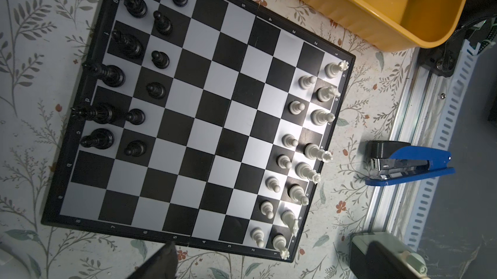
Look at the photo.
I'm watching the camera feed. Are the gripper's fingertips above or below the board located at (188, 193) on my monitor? below
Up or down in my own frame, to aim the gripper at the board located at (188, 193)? down
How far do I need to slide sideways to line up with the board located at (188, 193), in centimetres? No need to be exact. 9 centimetres left
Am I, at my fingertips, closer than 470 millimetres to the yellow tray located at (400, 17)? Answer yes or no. yes
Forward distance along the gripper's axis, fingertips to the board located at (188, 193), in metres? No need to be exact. 0.12 metres
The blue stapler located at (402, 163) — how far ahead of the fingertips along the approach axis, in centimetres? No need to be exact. 19 centimetres
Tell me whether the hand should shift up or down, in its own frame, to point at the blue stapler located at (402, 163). down
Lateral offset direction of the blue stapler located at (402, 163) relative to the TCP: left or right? right
